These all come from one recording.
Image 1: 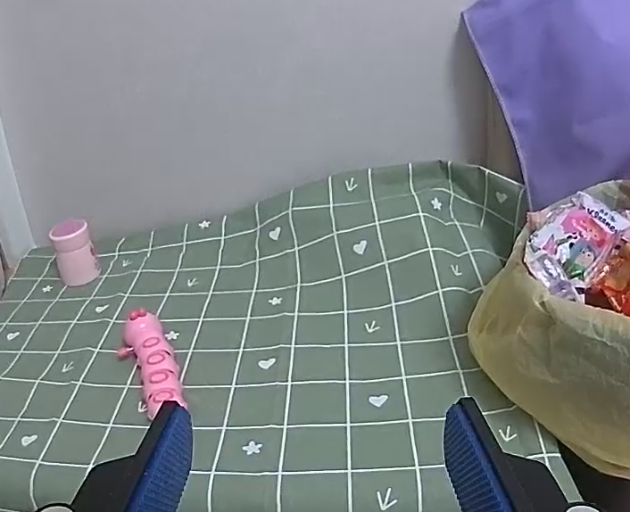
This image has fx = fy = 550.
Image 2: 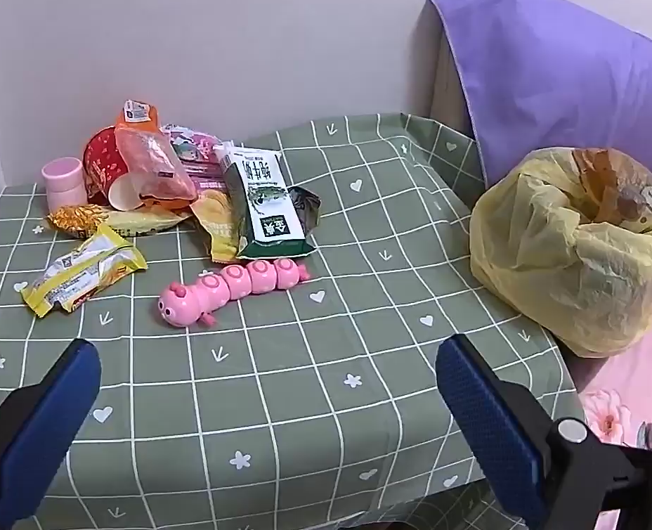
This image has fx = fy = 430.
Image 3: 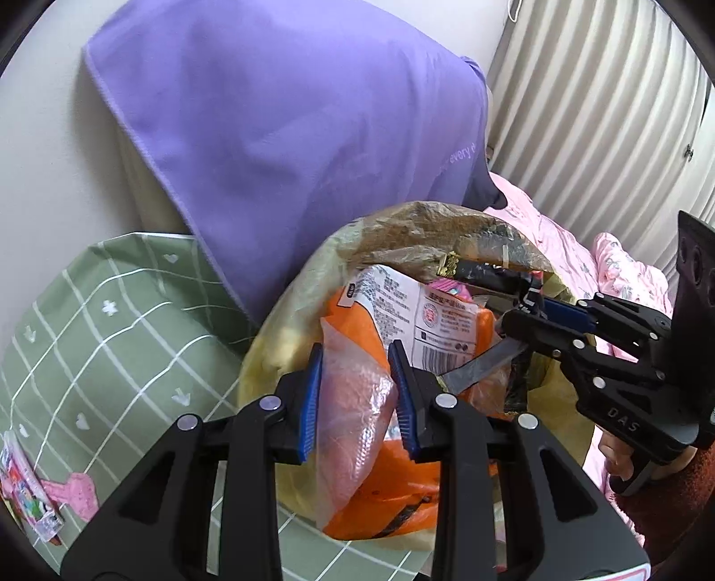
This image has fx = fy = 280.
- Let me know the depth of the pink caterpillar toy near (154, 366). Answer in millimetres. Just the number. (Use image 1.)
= 446
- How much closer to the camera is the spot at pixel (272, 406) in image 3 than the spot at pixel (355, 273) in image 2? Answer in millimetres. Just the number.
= 367
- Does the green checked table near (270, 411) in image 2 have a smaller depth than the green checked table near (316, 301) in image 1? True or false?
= true
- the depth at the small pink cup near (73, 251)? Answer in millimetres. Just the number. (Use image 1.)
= 607
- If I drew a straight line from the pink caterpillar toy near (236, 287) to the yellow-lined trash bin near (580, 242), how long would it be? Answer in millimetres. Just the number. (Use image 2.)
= 313
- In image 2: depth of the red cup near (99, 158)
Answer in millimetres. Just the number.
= 402
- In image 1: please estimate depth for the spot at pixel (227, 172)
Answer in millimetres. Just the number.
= 665
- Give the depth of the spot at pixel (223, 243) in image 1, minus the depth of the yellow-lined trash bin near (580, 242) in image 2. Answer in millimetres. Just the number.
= 308
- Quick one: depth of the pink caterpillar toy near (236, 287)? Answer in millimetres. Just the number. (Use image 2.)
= 377
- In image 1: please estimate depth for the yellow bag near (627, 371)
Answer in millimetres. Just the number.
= 285
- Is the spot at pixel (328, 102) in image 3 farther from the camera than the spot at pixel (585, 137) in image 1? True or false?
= false
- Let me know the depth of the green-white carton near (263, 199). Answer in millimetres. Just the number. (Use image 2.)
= 440
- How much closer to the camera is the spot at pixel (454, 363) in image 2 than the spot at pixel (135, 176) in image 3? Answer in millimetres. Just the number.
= 36
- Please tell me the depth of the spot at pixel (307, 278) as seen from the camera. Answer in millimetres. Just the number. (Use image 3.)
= 142
